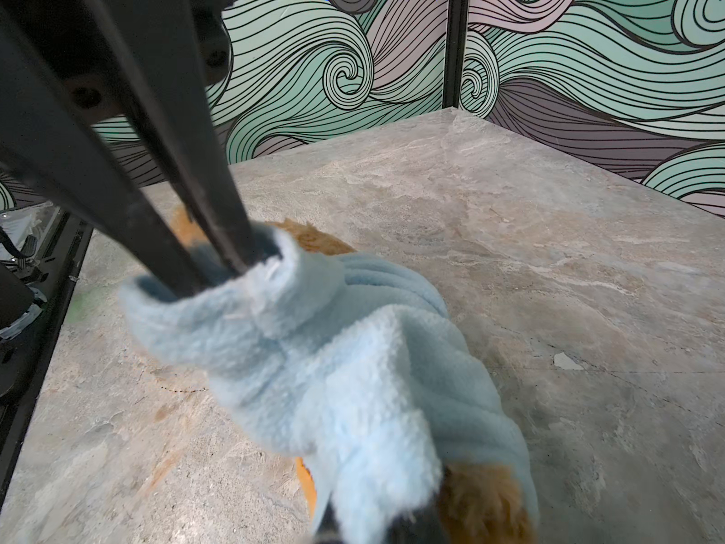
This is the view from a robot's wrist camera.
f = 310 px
pixel (428, 73) camera depth (inches):
27.4
sensor-to-pixel (79, 296) distance (inches):
14.2
camera range to pixel (45, 490) (inches):
8.8
distance from camera to pixel (221, 515) (inches):
7.8
pixel (49, 384) range from camera (inches):
11.1
range to pixel (393, 365) (inches):
2.6
pixel (132, 417) z distance from camera (inches):
9.9
